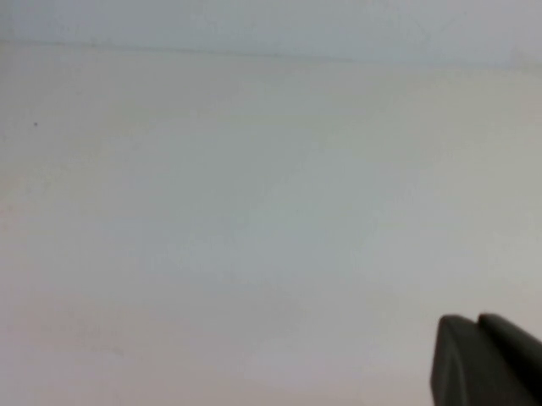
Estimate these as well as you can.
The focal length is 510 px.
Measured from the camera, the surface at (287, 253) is 0.336 m away.
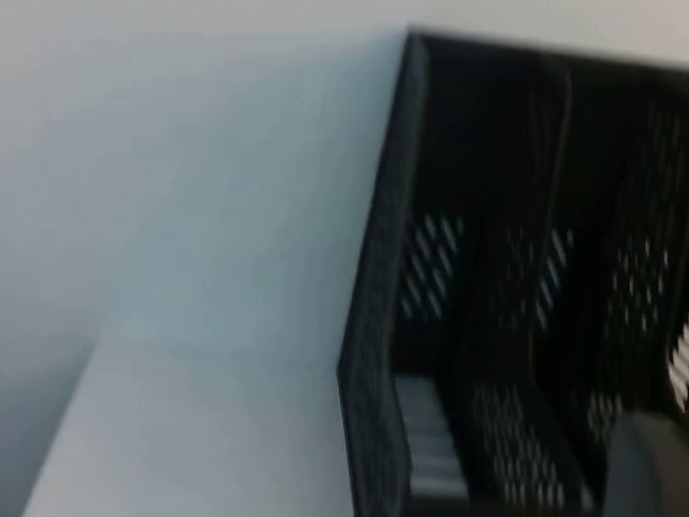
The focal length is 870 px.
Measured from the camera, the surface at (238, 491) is 0.516 m away.
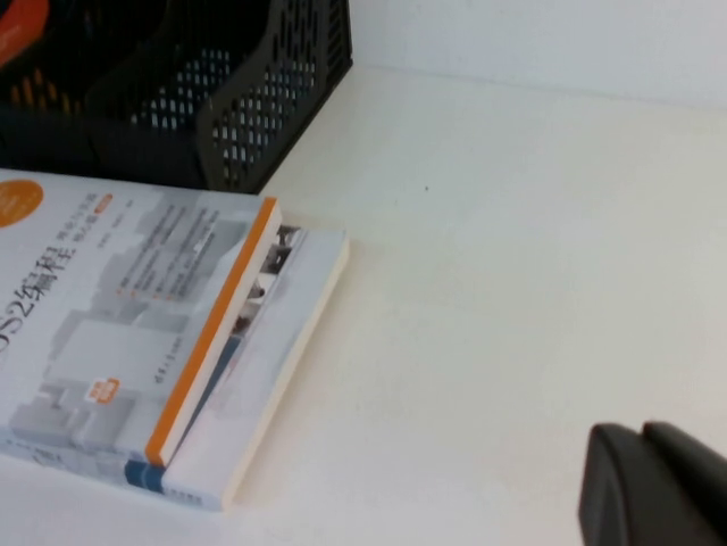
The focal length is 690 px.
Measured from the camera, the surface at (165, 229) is 0.432 m away.
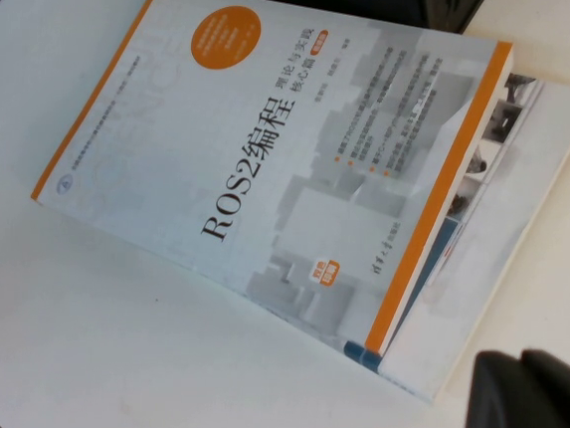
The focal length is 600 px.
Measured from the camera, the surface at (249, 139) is 0.375 m away.
